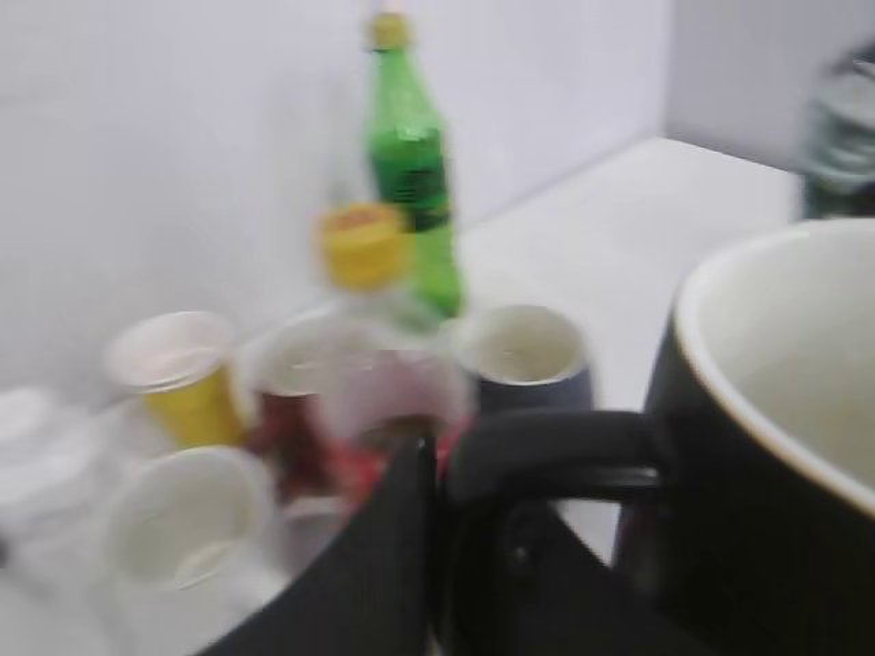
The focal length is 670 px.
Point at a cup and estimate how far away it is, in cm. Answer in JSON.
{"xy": [168, 358], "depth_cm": 43.2}
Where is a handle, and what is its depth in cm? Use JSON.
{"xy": [529, 454], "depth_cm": 8.0}
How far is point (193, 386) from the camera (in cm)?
41.1
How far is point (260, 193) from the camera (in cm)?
53.0
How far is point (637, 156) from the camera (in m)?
0.802
